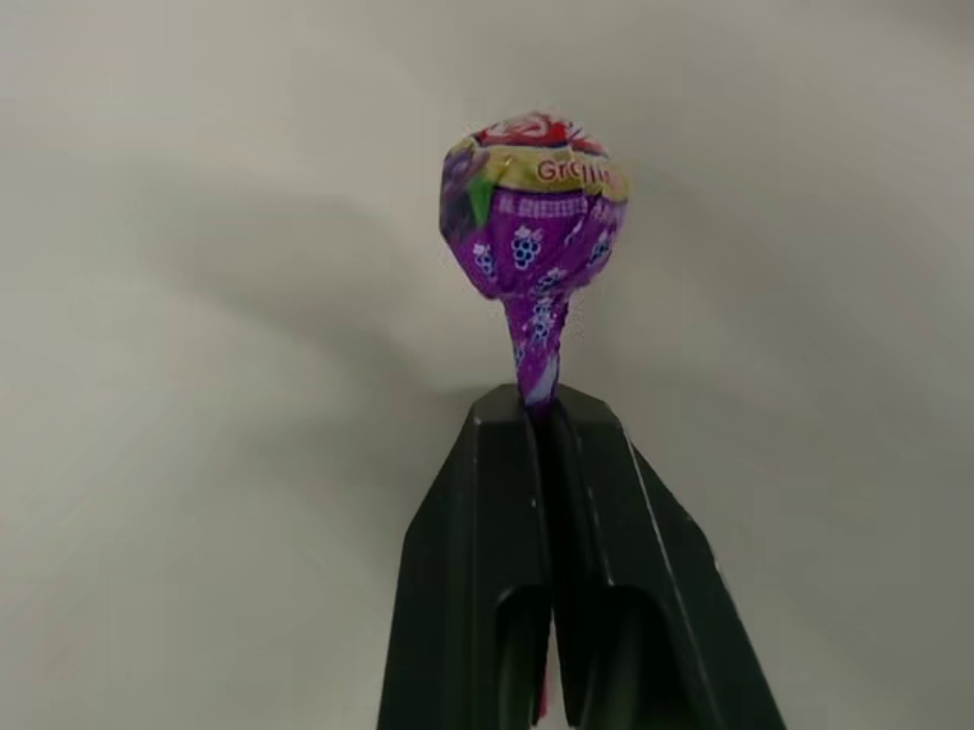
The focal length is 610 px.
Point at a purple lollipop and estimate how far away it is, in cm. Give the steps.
Pixel: (533, 215)
Edges: (473, 286), (626, 211)
Size in the image = sqrt((626 - 473)**2 + (286 - 211)**2) = 170 px
Physical size ~ 2.4 cm
Depth = focal length * physical size / size in the image = 610 * 2.4 / 170 = 8.6 cm
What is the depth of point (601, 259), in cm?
8.5
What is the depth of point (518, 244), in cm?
8.1
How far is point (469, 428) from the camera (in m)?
0.08
